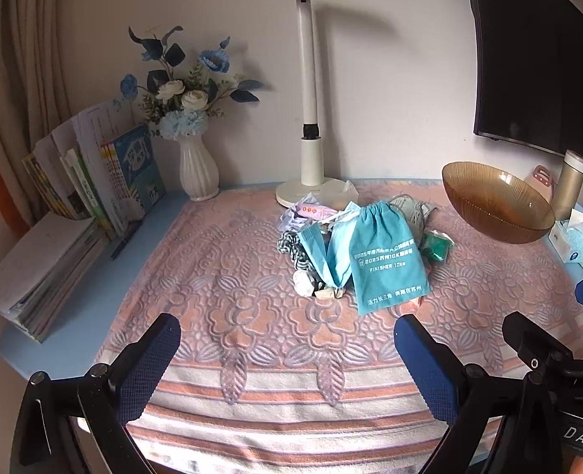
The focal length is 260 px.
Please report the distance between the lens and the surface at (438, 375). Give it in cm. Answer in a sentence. Measured from the camera, the surface at (438, 375) is 6.5 cm away.
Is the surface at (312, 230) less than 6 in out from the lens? Nope
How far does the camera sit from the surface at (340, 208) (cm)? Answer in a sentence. The surface at (340, 208) sits 41.3 cm from the camera.
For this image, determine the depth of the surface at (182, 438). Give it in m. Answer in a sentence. The surface at (182, 438) sits 0.172 m from the camera.
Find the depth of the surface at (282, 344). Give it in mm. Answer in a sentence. Measured from the camera, the surface at (282, 344) is 265 mm away.
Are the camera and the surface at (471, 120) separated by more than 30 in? Nope
